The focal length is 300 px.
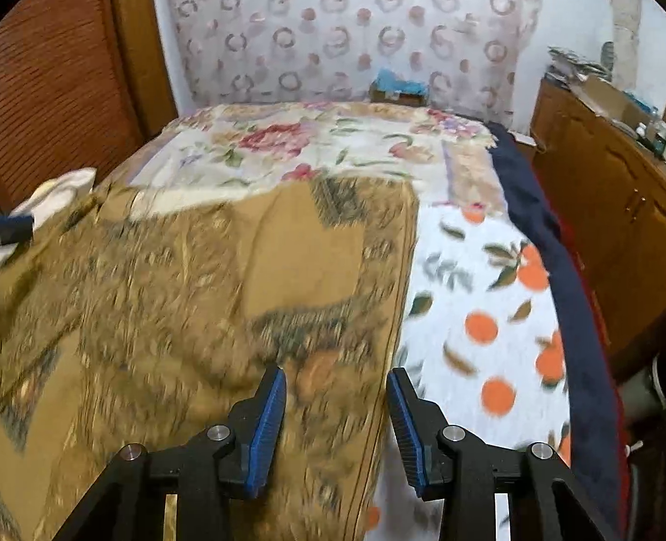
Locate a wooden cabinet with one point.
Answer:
[633,220]

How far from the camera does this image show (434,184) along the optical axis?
666 millimetres

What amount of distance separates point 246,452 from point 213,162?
0.85 meters

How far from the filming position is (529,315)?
0.15 m

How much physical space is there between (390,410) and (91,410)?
14.9cm

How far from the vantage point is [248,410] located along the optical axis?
0.09m

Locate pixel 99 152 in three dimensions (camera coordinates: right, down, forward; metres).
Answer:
(-0.820, -0.447, 0.798)

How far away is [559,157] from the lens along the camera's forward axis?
3.929 ft

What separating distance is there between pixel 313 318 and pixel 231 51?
6.499 feet

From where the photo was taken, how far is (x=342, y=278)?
5.95 inches

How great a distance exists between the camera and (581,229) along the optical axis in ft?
3.37

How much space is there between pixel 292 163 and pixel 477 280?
669 millimetres

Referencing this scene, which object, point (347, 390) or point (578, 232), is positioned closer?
point (347, 390)

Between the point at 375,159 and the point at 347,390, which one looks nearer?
the point at 347,390

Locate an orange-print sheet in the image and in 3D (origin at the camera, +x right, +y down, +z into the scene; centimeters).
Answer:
[486, 309], at (8.3, 1.9, 15.2)

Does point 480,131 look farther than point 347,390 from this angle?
Yes

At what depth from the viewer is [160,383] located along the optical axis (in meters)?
0.12

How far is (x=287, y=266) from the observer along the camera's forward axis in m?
0.16

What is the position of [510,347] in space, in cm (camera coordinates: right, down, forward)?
(9.2, 3.8, 13.6)
